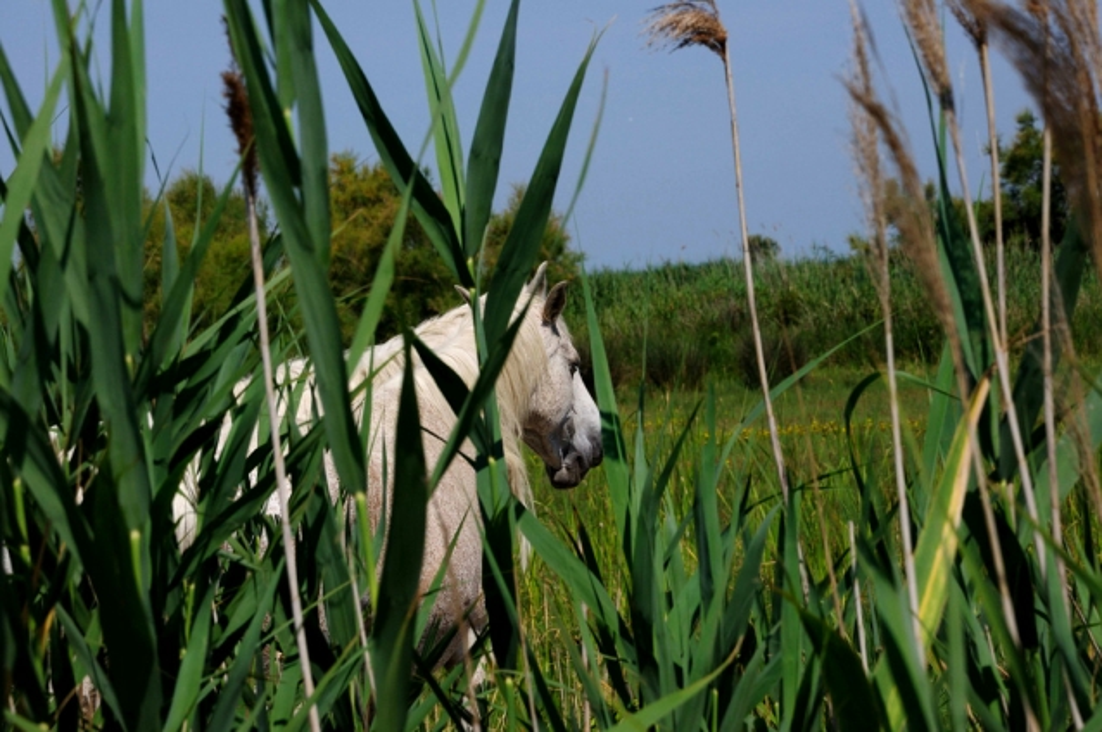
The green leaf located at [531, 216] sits 2.44m from the camera.
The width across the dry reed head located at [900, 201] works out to 0.07m.
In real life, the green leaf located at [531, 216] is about 0.44m long.
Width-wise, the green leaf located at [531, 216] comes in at 0.04m.
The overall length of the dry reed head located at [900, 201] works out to 0.44m.
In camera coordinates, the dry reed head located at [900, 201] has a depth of 2.11m.
